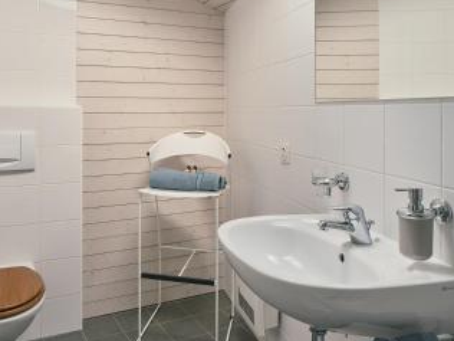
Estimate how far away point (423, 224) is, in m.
1.040
